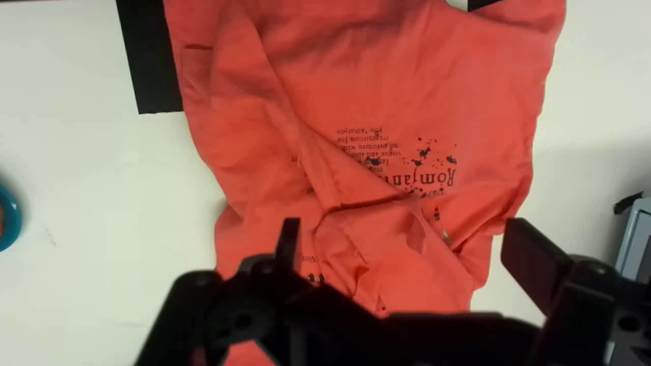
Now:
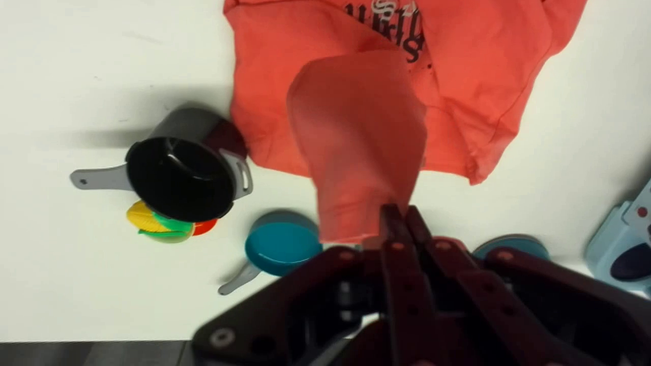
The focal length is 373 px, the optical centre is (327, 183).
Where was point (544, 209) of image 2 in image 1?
out of view
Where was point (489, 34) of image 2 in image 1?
[422, 280]
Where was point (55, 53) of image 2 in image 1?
[45, 352]
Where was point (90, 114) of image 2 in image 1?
out of view
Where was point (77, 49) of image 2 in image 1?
[67, 345]
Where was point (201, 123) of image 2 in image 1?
out of view
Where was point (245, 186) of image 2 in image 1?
out of view
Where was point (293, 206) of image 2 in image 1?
out of view
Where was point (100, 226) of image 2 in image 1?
out of view
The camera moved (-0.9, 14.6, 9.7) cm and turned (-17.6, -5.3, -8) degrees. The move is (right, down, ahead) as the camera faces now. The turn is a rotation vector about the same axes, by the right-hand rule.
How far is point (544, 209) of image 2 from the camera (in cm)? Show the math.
In image 1: out of view, so can't triangulate
Depth ≈ 53.7 cm
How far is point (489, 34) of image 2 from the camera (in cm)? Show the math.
In image 1: (422, 280)
Lens distortion: small
With the camera's turn undone = (422, 280) rotated by (17.6, 5.3, 8) degrees = (449, 179)
Parallax in y = 179 − 34 = 145 px
Pixels from centre = 179 − 183 = -4 px
Depth = (focal length × move down − pixels from centre × move ahead) ÷ parallax = (373 × 14.6 − (-4) × 9.7) ÷ 145 = (5445.8 − (-38.8)) ÷ 145 = 5484.6 ÷ 145 = 37.8 cm
